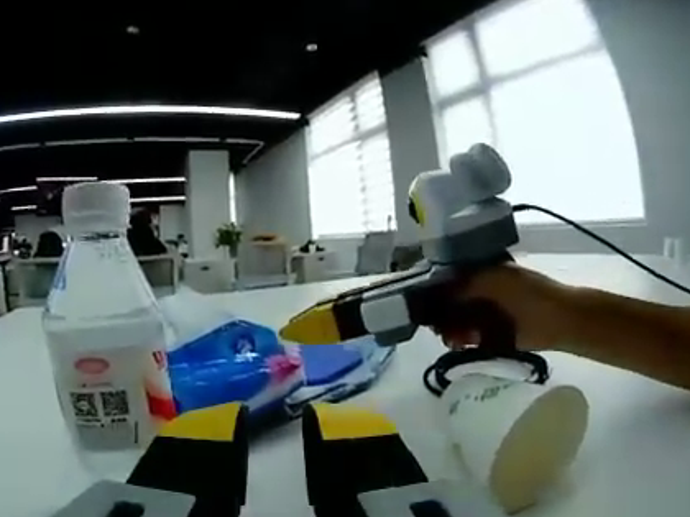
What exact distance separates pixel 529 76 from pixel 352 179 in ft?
8.689

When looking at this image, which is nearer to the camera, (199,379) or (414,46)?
(199,379)

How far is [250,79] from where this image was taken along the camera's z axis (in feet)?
13.531

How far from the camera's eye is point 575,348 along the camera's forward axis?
215 mm

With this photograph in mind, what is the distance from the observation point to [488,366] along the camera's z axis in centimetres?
35.5

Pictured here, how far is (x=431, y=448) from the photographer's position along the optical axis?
0.719 feet

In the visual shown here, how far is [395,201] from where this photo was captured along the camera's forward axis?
3.806 m

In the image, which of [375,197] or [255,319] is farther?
[375,197]

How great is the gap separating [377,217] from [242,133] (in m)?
2.875

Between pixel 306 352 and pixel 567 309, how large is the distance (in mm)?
285

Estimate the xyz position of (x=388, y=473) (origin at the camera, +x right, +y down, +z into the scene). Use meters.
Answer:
(0.011, 0.047, 0.066)

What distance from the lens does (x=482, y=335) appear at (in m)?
0.227

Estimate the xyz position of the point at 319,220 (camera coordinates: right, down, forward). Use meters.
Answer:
(-0.379, -0.562, 5.175)

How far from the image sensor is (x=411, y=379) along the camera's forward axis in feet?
1.142

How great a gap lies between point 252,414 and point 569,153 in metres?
2.797

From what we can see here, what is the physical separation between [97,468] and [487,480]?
17.9 centimetres

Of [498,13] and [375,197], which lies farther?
[375,197]

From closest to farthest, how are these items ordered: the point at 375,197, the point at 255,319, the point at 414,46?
the point at 255,319 → the point at 414,46 → the point at 375,197

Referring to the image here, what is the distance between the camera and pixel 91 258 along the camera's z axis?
0.111 meters

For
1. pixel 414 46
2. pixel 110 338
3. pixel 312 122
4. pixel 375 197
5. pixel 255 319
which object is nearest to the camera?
pixel 110 338

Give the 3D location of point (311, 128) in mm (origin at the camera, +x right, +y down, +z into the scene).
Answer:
(-497, -2065, 5260)

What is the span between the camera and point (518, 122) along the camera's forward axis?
8.329 feet
